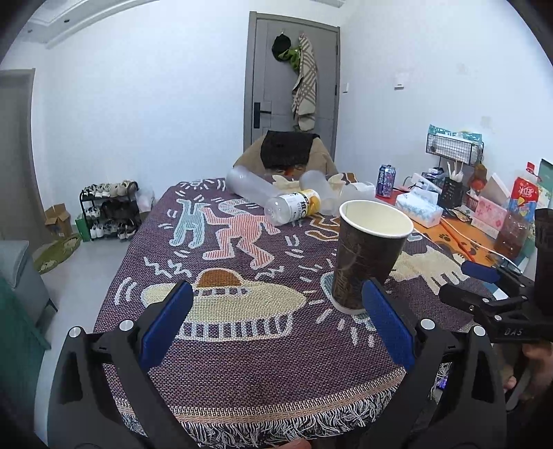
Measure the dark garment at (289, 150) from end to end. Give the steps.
Real size ≈ 28.4 cm
Opposite edges: (260, 149), (310, 151)
Size in the image = √((310 − 260)² + (151 − 149)²) = 50 px
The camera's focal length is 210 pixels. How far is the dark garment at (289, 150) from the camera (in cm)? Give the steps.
Distance = focal length × real size ÷ size in the image = 210 × 28.4 ÷ 50 = 119.3 cm
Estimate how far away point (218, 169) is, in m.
1.831
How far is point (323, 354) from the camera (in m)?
0.200
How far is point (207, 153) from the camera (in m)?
1.746
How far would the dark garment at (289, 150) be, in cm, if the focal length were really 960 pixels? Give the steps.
Distance = focal length × real size ÷ size in the image = 960 × 28.4 ÷ 50 = 545.3 cm
